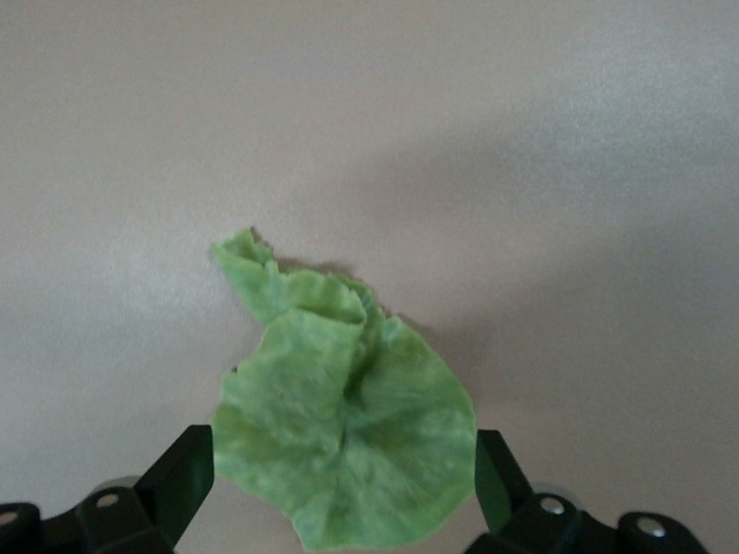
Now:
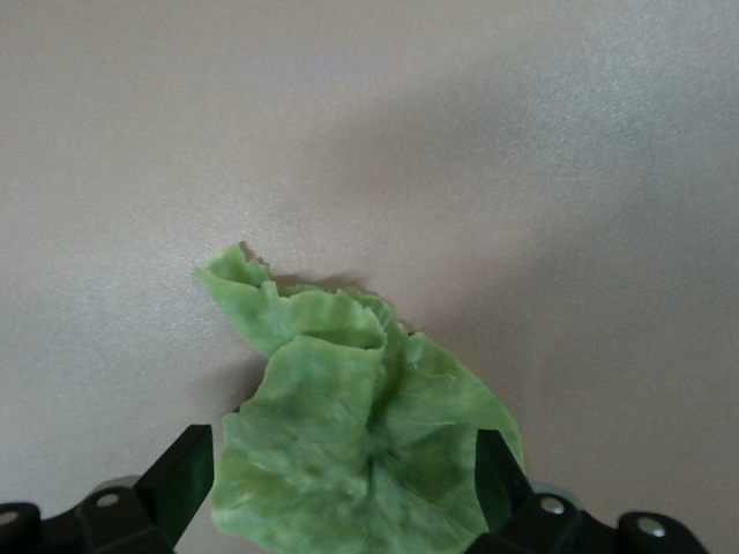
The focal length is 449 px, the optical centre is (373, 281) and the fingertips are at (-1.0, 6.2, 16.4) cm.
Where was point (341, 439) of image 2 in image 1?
[321, 400]
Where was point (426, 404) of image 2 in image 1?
[395, 377]
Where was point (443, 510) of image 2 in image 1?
[404, 471]
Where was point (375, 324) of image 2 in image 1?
[359, 306]
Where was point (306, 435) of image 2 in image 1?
[291, 394]
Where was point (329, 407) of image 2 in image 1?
[313, 372]
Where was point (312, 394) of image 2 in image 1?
[299, 359]
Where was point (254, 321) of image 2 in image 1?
[256, 294]
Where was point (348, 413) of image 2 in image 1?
[328, 378]
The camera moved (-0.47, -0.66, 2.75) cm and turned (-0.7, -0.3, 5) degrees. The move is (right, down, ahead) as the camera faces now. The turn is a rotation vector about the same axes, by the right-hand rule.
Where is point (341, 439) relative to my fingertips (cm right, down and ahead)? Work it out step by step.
In image 1: (321, 400)
Lens distortion: small
With the camera's turn undone = (321, 400) rotated by (0.7, 0.3, -5) degrees = (334, 398)
Parallax in y = 398 - 439 = -41 px
Pixels from centre = 398 - 281 = 117 px
Depth = (focal length * move down - pixels from centre * move ahead) / parallax = (449 * (-0.66) - 117 * 2.75) / (-41) = (-296.34 - 321.75) / (-41) = -618.09 / (-41) = 15.1 cm
Right of the camera = (x - centre x) * depth / focal length = (341 - 373) * 15.1 / 449 = -1.1 cm
Down from the camera = (y - centre y) * depth / focal length = (439 - 281) * 15.1 / 449 = 5.3 cm
Offset = (right, down, depth) - fingertips = (-1.1, 5.3, 15.1) - (-1.0, 6.2, 16.4) = (-0.1, -0.9, -1.3) cm
Would closing now pinch that exact spot? maybe
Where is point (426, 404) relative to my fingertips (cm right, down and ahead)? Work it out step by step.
In image 1: (395, 377)
Lens distortion: small
With the camera's turn undone = (395, 377) rotated by (0.7, 0.3, -5) degrees = (405, 369)
Parallax in y = 369 - 404 = -35 px
Pixels from centre = 369 - 281 = 88 px
Depth = (focal length * move down - pixels from centre * move ahead) / parallax = (449 * (-0.66) - 88 * 2.75) / (-35) = (-296.34 - 242) / (-35) = -538.34 / (-35) = 15.4 cm
Right of the camera = (x - centre x) * depth / focal length = (426 - 373) * 15.4 / 449 = 1.8 cm
Down from the camera = (y - centre y) * depth / focal length = (404 - 281) * 15.4 / 449 = 4.2 cm
Offset = (right, down, depth) - fingertips = (1.8, 4.2, 15.4) - (-1.0, 6.2, 16.4) = (2.8, -2.0, -1.0) cm
Would closing now pinch that exact spot? no
